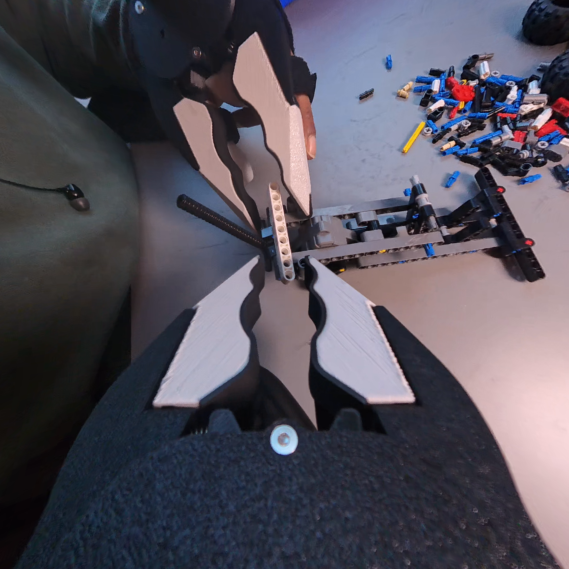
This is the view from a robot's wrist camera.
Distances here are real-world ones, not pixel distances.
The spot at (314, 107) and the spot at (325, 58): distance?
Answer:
3.2 inches
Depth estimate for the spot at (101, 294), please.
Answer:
8.5 inches
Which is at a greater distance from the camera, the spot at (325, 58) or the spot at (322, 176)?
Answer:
The spot at (325, 58)
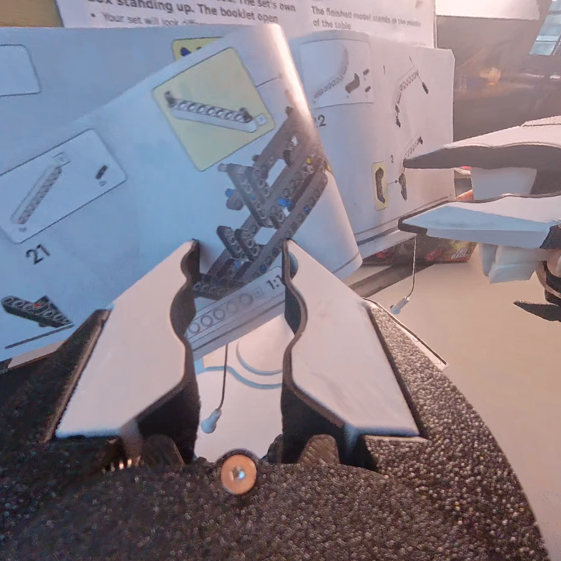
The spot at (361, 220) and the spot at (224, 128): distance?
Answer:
4.5 inches
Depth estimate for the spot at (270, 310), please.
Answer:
6.6 inches
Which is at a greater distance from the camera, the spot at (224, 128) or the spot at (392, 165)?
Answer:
The spot at (392, 165)
